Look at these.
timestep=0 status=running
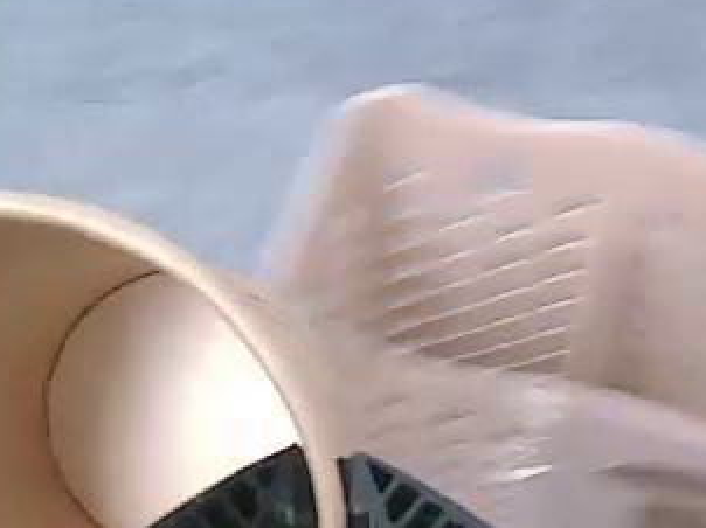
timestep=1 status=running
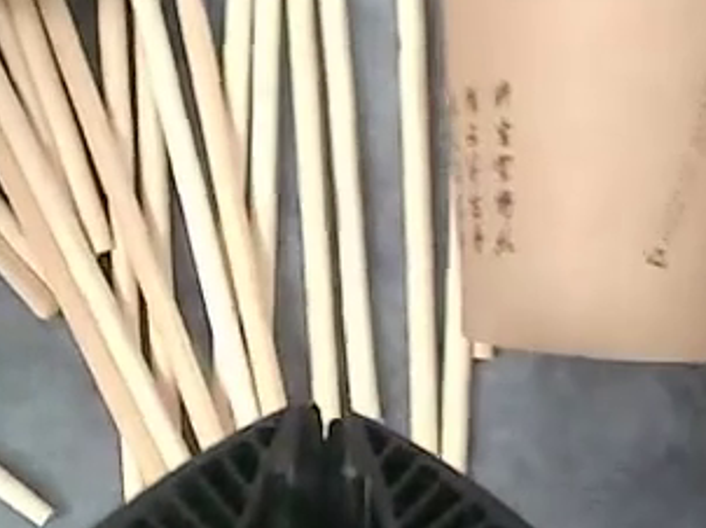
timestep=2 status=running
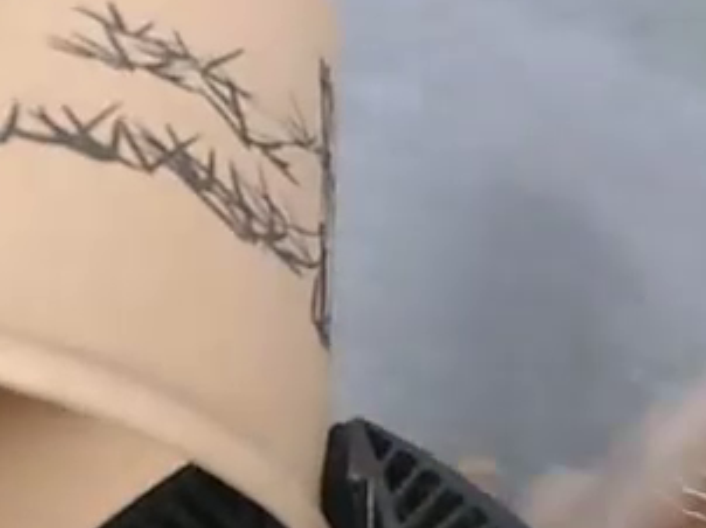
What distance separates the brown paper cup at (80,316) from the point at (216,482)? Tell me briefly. Around 2.7 centimeters.
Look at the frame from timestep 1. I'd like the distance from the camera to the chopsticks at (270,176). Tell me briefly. I'd estimate 24.0 centimeters.
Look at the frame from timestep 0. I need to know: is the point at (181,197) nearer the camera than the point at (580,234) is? Nope
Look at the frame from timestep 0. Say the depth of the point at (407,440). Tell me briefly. 28.9 centimeters, roughly.
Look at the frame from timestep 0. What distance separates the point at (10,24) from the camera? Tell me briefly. About 52.4 centimeters from the camera.
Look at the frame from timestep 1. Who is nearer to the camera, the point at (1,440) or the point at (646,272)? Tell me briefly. Pretty sure it's the point at (646,272).
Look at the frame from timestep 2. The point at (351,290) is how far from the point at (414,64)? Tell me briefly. The distance is about 8.7 centimeters.
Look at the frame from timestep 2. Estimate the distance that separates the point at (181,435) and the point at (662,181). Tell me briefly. Close to 28.8 centimeters.
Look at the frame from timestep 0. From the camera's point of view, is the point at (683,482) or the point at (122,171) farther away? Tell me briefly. The point at (122,171) is farther.
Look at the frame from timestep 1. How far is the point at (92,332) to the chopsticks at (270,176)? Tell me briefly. The distance is about 5.2 centimeters.
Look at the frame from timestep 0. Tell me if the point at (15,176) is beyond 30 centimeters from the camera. Yep
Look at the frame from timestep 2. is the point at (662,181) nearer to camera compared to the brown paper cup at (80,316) Nope
